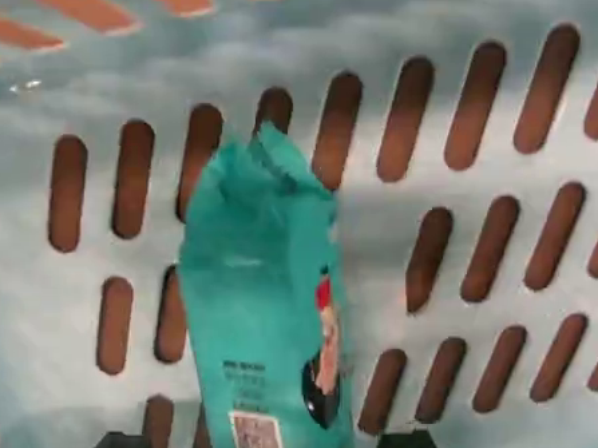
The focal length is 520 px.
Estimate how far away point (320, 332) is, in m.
0.137
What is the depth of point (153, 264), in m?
0.171
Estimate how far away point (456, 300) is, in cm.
17.7
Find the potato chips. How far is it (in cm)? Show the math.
Location: (266, 341)
Edge pixels: (189, 337), (341, 322)
Size in pixels = sqrt((341 - 189)^2 + (337 - 322)^2) = 153 px
True size ≈ 4.2 cm
Depth = focal length * true size / size in pixels = 520 * 4.2 / 153 = 14.3 cm
